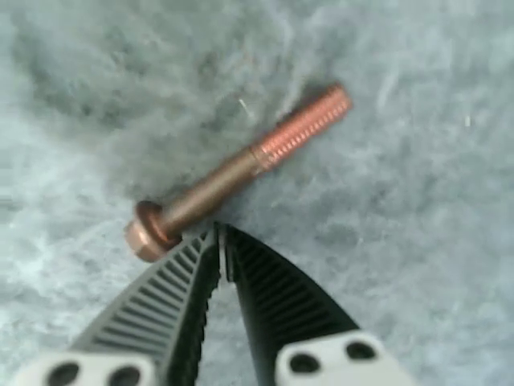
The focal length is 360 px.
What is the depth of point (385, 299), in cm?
13.0
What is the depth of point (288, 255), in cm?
12.0
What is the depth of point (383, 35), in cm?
8.8
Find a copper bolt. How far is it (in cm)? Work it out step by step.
Location: (245, 166)
Opposite edges: (130, 244), (338, 84)
Size in pixels = √((338 − 130)² + (244 − 84)²) = 262 px
Physical size ≈ 7.4 cm
Depth = focal length × physical size / size in pixels = 360 × 7.4 / 262 = 10.2 cm
